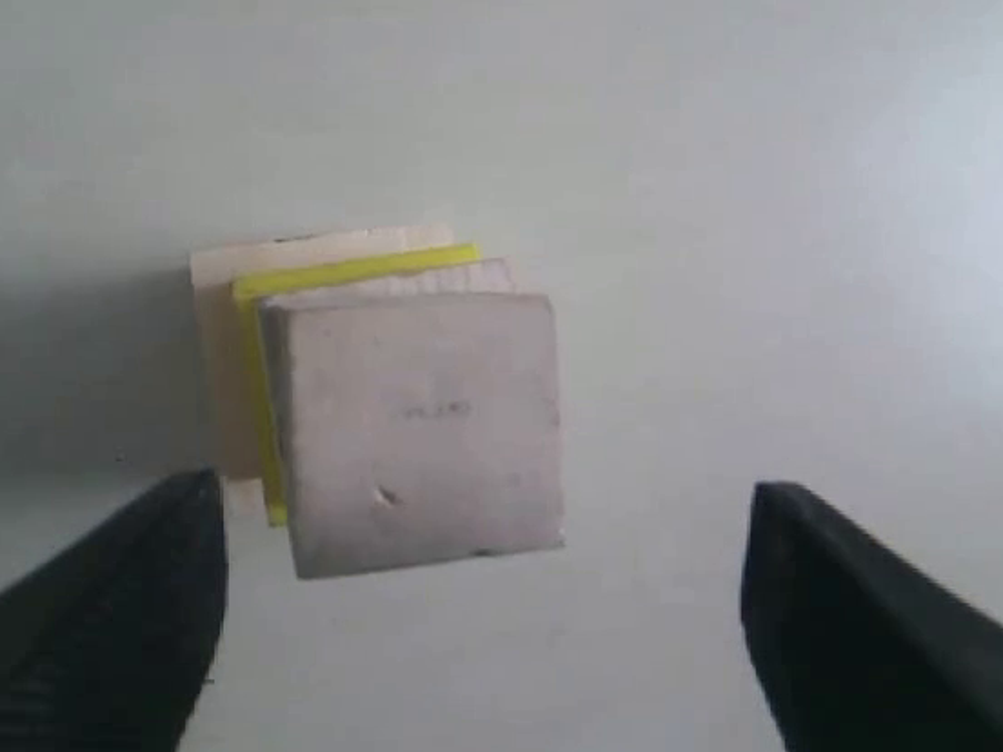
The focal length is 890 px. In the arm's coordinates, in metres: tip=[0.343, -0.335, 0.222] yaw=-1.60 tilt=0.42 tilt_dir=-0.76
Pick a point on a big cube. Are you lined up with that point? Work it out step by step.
Big cube: at (224, 364)
Where the gripper would land: (476, 519)
Error right in the image: about -0.034 m
Error up in the image: about 0.007 m
Image right, in the arm's axes = (cos(yaw), sin(yaw)) = (cos(-1.60), sin(-1.60)) = (-0.029, -1.000)
Image up, in the arm's axes = (-sin(yaw), cos(yaw)) = (1.000, -0.029)
Move = error right * image right + error up * image up = -0.034 * (-0.029, -1.000) + 0.007 * (1.000, -0.029) = (0.008, 0.034) m
Goal = tip + move = (0.343, -0.335) + (0.008, 0.034) = (0.351, -0.301) m
Length of the move = sqrt(0.008^2 + 0.034^2) = 0.035 m
Lined up (within 0.02 m)? 0.035 >= 0.02, so no
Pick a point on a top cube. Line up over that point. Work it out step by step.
Top cube: at (418, 433)
Where the gripper would land: (476, 519)
Error right in the image: about -0.008 m
Error up in the image: about 0.013 m
Image right, in the arm's axes = (cos(yaw), sin(yaw)) = (cos(-1.60), sin(-1.60)) = (-0.029, -1.000)
Image up, in the arm's axes = (-sin(yaw), cos(yaw)) = (1.000, -0.029)
Move = error right * image right + error up * image up = -0.008 * (-0.029, -1.000) + 0.013 * (1.000, -0.029) = (0.013, 0.008) m
Goal = tip + move = (0.343, -0.335) + (0.013, 0.008) = (0.356, -0.327) m
Length of the move = sqrt(0.013^2 + 0.008^2) = 0.015 m
Already lined up (within 0.02 m)? 0.015 < 0.02, so yes
